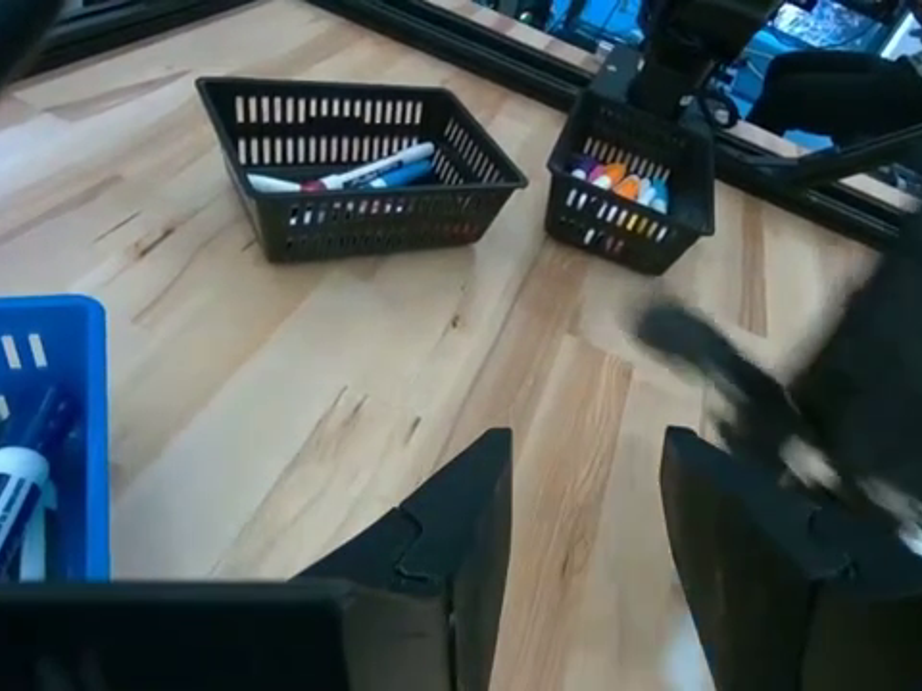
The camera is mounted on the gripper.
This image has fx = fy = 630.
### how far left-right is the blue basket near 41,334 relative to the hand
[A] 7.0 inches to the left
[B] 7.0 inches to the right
A

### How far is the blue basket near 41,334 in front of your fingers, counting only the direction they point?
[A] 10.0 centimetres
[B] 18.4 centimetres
A

